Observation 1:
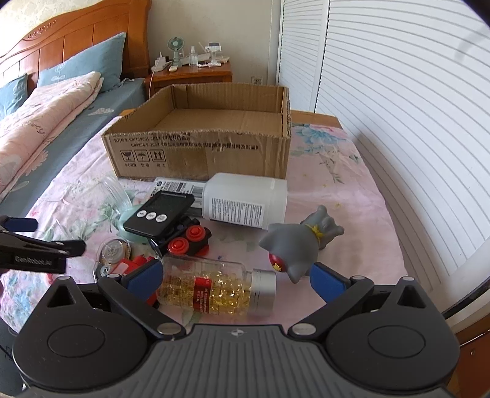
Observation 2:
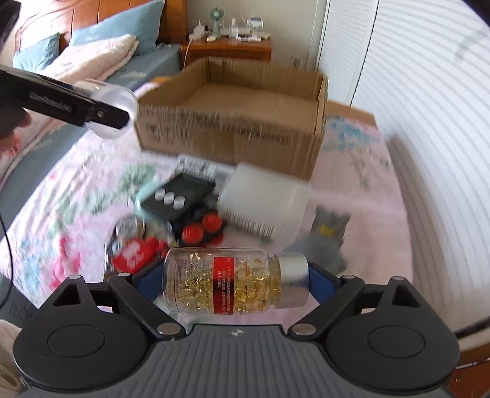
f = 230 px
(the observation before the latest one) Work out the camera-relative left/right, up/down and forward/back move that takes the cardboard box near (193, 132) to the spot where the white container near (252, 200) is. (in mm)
66 millimetres right, 80 millimetres down, 22 millimetres back
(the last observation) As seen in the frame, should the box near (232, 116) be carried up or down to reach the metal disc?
down
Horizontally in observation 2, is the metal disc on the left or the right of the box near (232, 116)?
left
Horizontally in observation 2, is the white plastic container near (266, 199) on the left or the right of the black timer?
right
